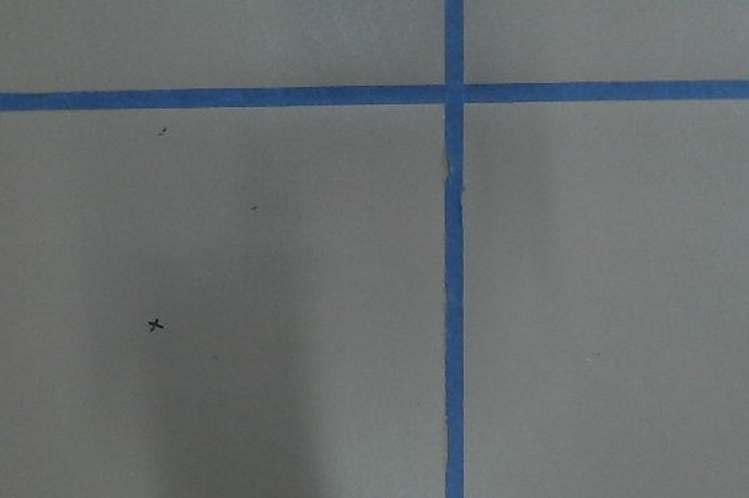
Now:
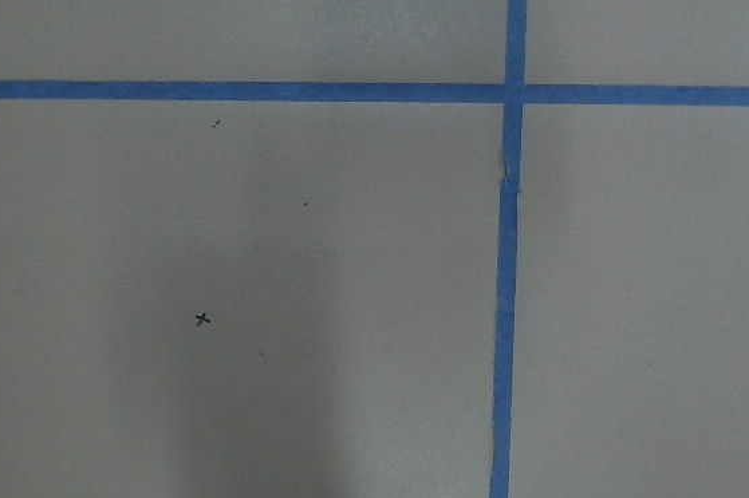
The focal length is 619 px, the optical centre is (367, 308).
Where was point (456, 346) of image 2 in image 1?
[407, 343]
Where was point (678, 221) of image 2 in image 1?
[619, 214]
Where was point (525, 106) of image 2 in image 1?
[466, 106]
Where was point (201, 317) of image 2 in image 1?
[154, 324]
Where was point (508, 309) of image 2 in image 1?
[457, 306]
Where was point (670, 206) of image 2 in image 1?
[610, 200]
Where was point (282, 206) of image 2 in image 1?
[230, 211]
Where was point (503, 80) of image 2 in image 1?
[443, 81]
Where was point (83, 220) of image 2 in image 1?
[33, 231]
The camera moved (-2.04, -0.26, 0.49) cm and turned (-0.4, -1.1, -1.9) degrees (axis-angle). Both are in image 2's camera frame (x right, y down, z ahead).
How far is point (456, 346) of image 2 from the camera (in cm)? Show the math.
Match in image 1: (407, 343)
Lens distortion: small
Without the rotation = (407, 343) rotated by (0.4, 1.1, 1.9) degrees = (418, 340)
Disparity in x = 418 - 456 = -38 px
Pixels from centre = 418 - 367 = 51 px
Depth = (focal length * move right - pixels from centre * move ahead) / disparity = (619 * (-2.04) - 51 * 0.49) / (-38) = (-1262.76 - 24.99) / (-38) = -1287.75 / (-38) = 33.9 cm
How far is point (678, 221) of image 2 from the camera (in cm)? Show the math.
Match in image 1: (619, 214)
Lens distortion: small
Without the rotation = (619, 214) rotated by (0.4, 1.1, 1.9) degrees = (636, 217)
Disparity in x = 636 - 678 = -42 px
Pixels from centre = 636 - 367 = 269 px
Depth = (focal length * move right - pixels from centre * move ahead) / disparity = (619 * (-2.04) - 269 * 0.49) / (-42) = (-1262.76 - 131.81) / (-42) = -1394.57 / (-42) = 33.2 cm
